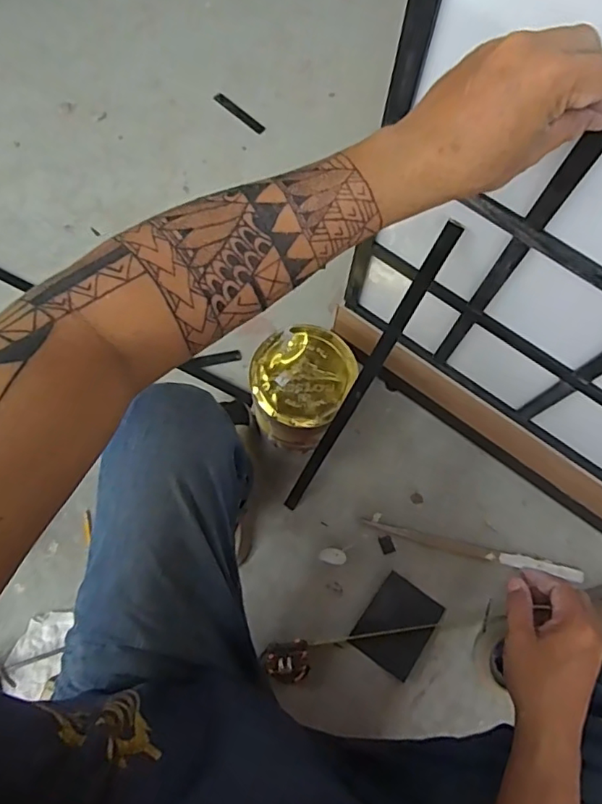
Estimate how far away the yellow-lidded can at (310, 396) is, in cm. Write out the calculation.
Edge pixels: (303, 325), (303, 452)
Physical size ≈ 21.0 cm
Apparent size = 452 - 325 = 127 px
Focal length ≈ 550 px
Distance from the camera = focal length · physical size / apparent size = 550 · 21.0 / 127 = 90.9 cm
